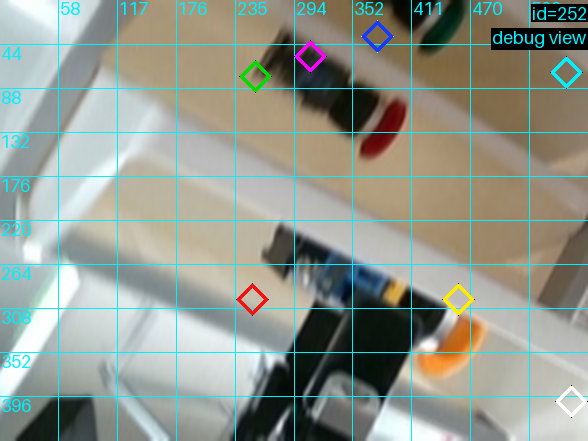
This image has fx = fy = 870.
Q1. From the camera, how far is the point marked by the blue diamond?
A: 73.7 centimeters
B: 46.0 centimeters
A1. B

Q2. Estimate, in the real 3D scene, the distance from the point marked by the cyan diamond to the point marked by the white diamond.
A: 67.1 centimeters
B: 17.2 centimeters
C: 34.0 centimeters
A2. B

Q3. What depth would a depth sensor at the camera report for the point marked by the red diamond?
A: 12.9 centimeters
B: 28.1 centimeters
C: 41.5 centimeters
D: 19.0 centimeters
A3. C

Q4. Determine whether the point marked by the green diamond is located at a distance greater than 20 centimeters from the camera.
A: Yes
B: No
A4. A

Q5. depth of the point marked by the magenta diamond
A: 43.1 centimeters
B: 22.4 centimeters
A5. A

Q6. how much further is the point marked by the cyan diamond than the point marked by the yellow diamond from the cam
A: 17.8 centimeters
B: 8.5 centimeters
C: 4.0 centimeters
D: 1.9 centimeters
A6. A

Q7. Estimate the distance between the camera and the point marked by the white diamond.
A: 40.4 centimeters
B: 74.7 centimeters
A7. A

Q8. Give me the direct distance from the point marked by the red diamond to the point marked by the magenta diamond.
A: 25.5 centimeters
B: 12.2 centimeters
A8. B

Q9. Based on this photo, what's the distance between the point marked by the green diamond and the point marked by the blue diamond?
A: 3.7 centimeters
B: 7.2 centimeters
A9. B

